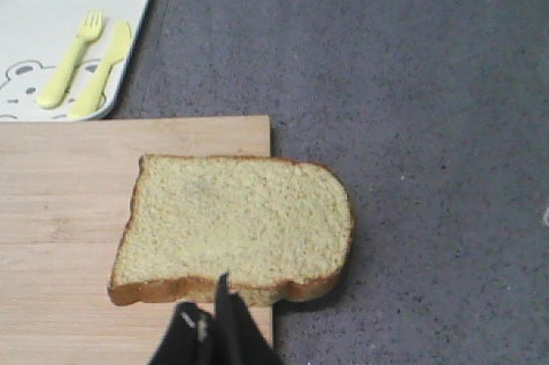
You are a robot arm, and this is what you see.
What forward distance along the approach axis separates the fingertips from the bread at (264, 219)?
Answer: 22.4 centimeters
Which way, and how far, should the hand shift sideways to be centered on the bread at (264, 219)?
Answer: right: 3.5 centimeters
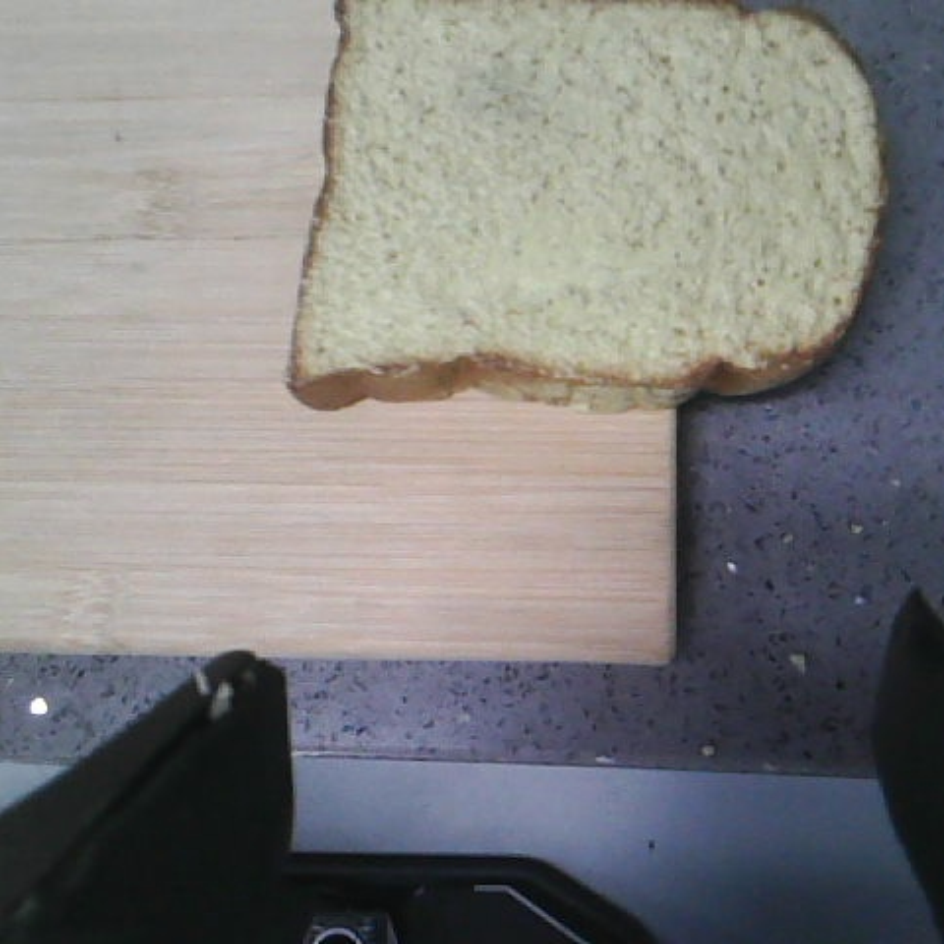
What forward distance along the approach axis separates the fingertips from the bread at (592, 205)?
Answer: 15.0 centimeters
Which way, and how far, should the hand shift sideways to be centered on the bread at (592, 205)?
Answer: right: 0.4 centimeters
